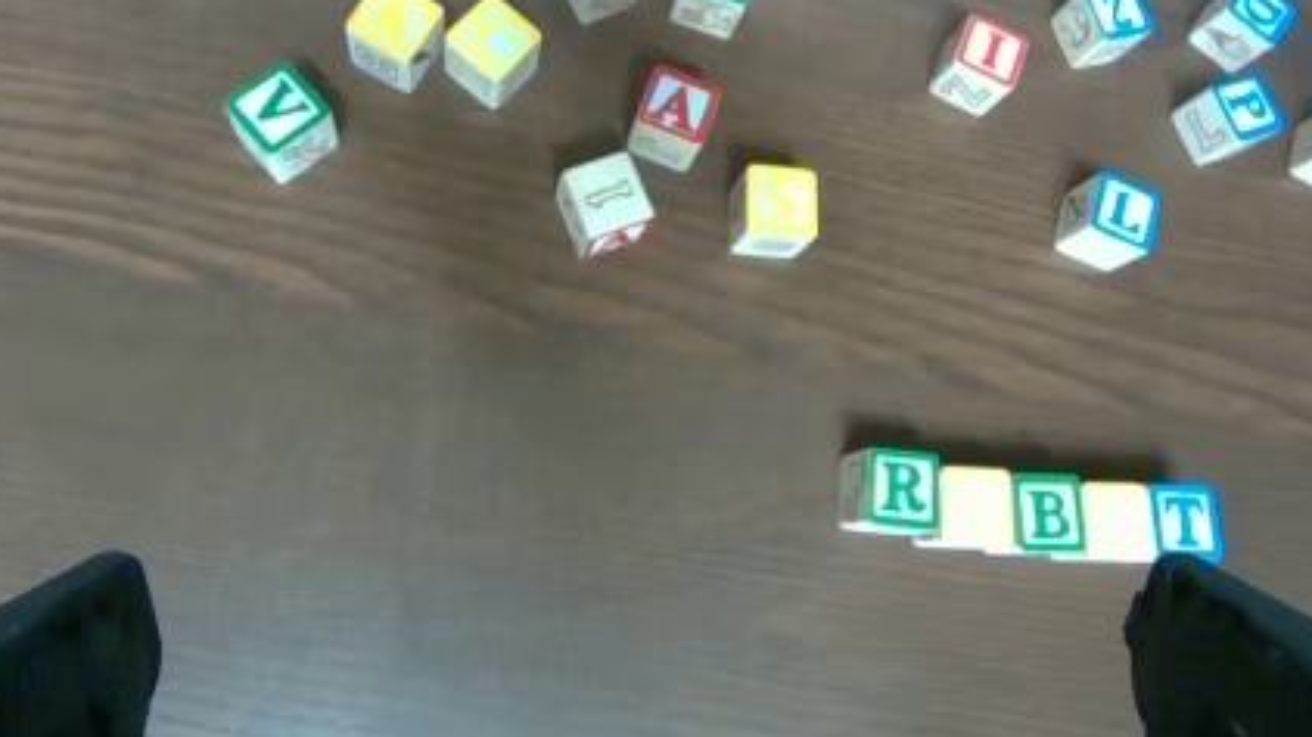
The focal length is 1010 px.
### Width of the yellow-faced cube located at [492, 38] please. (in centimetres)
3.8

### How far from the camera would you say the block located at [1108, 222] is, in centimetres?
44.0

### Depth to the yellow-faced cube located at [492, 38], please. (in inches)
16.4

